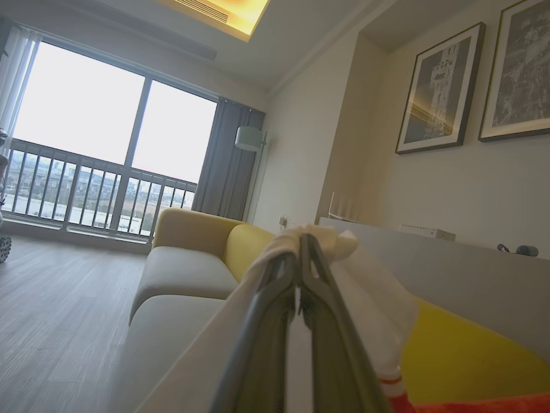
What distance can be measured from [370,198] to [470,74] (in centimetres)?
83.7

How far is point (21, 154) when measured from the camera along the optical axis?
2810mm

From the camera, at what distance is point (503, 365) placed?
20.96 inches

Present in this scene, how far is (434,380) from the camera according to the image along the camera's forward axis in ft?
1.945

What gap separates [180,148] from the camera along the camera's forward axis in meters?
3.376

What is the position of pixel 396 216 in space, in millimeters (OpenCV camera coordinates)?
(663, 55, 1501)

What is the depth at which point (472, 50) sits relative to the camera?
1.217 meters

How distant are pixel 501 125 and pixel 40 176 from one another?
12.253ft

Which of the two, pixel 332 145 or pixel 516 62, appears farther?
pixel 332 145

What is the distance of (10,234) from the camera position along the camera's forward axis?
2752mm

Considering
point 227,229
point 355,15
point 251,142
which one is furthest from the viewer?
point 251,142

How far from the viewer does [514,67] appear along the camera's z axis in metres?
1.005

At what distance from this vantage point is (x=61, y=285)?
197.9 centimetres

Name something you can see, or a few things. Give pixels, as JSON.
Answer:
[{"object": "garment", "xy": [372, 299]}]

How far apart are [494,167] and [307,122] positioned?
4.986 ft

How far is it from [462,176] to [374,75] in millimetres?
1109

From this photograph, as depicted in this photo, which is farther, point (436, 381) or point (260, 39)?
point (260, 39)

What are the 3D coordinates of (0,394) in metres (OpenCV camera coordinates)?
(-0.972, 0.665, 0.995)
